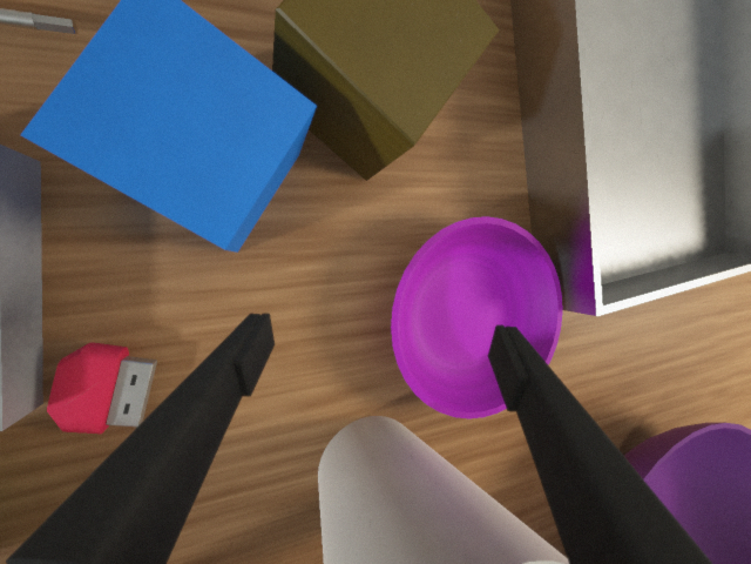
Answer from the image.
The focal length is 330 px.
Report fingertip-to-cube located at <176, 119> range.
7.7 centimetres

Looking down from my wrist, is the tray located at <641, 143> off to my left? (Y/N)
N

How far should the end effector advance along its axis to be level with the block located at <377, 68>?
4.1 centimetres

You're looking through the wrist camera. How would you move to aim straight at the block located at <377, 68>?
0.3 centimetres left, 6.6 centimetres up

How big is the gap between the gripper tips and the cup located at <412, 505>?
4.9 centimetres

